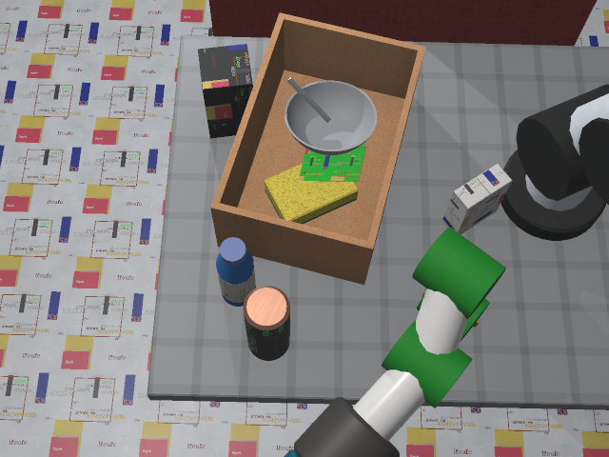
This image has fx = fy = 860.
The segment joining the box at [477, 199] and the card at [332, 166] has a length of 194 mm.
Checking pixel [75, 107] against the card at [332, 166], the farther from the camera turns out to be pixel [75, 107].
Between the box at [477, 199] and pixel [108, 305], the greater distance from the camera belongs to pixel [108, 305].
